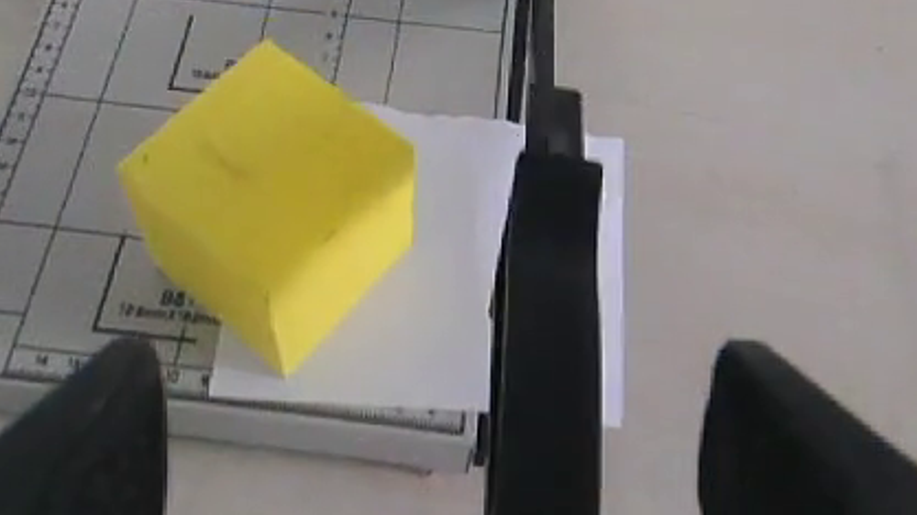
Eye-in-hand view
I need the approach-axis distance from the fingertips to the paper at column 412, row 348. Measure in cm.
19
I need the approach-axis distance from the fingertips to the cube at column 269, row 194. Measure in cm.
18
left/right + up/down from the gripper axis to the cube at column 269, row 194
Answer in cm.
4 to the left, 5 down
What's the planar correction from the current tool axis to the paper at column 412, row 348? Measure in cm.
1 to the left, 11 down
